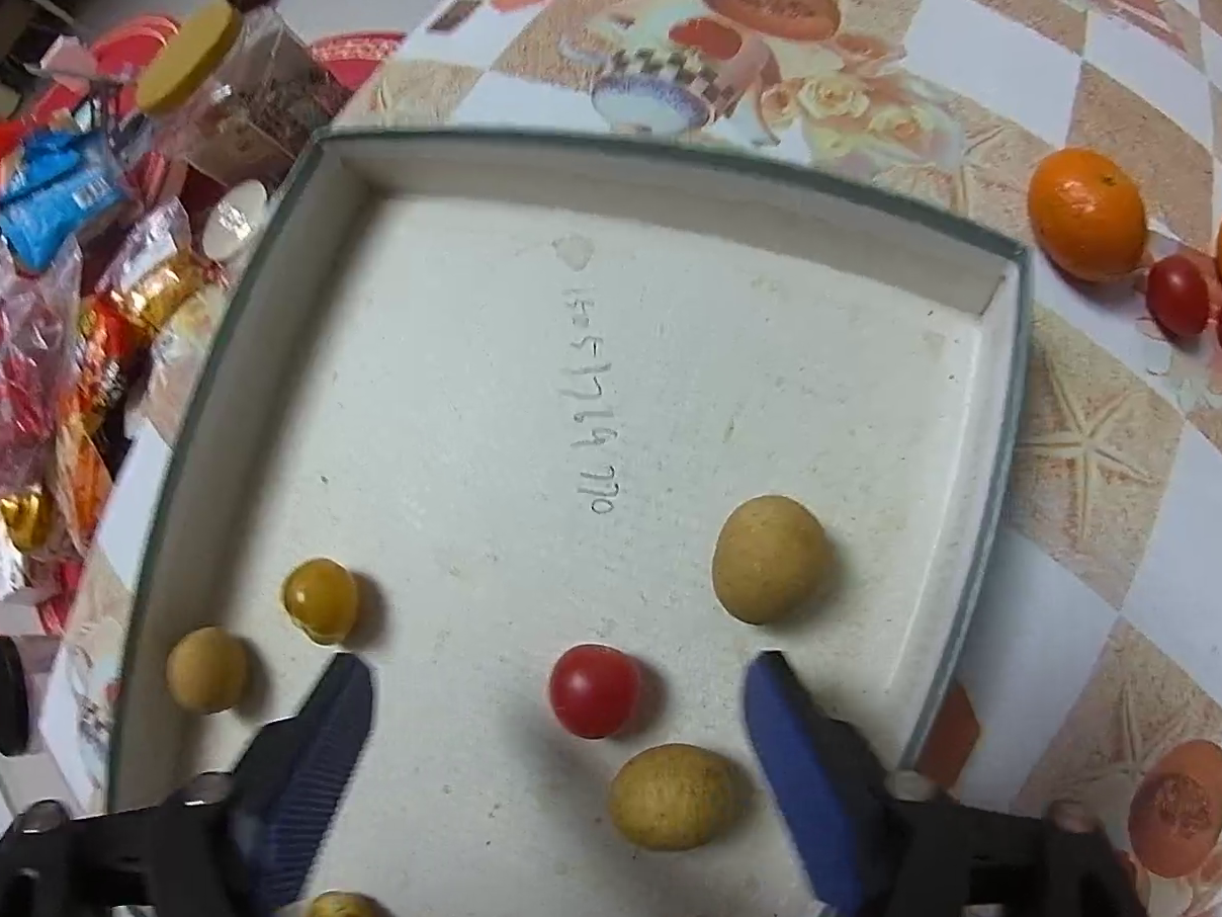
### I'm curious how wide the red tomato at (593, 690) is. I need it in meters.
0.021 m

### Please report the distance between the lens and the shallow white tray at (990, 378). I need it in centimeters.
11.8 cm

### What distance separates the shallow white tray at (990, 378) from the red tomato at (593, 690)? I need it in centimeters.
11.7 cm

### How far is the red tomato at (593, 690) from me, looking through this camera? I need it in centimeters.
13.0 cm

